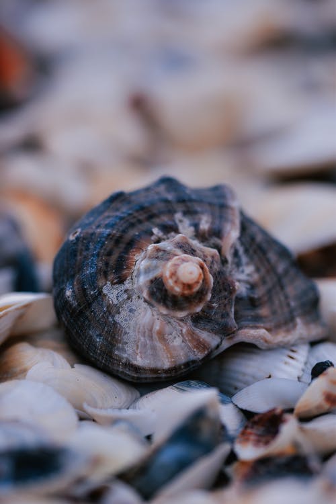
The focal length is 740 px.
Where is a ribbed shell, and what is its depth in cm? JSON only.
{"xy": [166, 330], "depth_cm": 14.1}
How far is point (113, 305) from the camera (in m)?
0.142
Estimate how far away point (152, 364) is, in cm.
14.0
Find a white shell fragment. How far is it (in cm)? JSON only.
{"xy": [253, 366], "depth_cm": 14.7}
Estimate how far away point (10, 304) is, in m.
0.144
